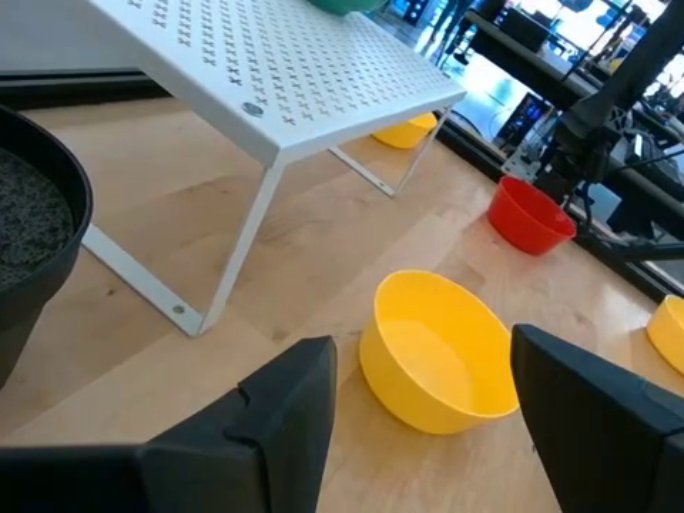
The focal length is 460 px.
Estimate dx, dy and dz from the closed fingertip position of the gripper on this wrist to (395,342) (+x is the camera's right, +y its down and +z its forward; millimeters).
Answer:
(21, 44, 231)

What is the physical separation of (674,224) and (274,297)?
103.3 cm

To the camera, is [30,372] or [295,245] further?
[295,245]

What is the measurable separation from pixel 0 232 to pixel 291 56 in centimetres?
18.2

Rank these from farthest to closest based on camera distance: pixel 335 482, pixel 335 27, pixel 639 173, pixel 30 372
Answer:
pixel 639 173 → pixel 335 27 → pixel 335 482 → pixel 30 372

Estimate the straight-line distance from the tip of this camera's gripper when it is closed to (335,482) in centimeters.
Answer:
17.4

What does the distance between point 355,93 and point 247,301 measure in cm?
15.2

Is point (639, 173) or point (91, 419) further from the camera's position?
point (639, 173)

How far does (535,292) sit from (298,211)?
286 mm

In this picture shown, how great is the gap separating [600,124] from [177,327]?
2.064 feet

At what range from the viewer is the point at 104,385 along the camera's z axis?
235mm

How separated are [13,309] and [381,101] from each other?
228 millimetres

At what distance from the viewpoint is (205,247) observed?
334 millimetres

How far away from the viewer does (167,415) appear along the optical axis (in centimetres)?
23.7

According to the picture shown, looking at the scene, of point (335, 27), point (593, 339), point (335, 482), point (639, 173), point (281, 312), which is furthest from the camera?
point (639, 173)

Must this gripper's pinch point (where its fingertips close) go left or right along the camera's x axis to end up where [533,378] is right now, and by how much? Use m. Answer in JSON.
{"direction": "right", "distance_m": 0.020}

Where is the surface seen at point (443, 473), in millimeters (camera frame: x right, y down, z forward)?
(64, 135, 280)

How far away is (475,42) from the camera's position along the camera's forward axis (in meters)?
1.119

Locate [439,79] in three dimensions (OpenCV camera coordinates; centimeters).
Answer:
(9.1, -16.4, 42.3)

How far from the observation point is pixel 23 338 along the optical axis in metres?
0.191

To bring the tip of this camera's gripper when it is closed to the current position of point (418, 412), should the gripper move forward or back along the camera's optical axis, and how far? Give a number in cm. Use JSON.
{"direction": "forward", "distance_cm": 16.6}

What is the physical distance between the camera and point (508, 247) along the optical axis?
22.15 inches

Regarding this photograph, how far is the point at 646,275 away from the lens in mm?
674

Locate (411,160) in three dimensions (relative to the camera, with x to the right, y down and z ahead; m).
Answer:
(0.095, -0.131, 0.626)

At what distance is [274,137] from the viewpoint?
20.0cm

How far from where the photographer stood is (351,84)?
296mm

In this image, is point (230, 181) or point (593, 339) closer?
point (230, 181)
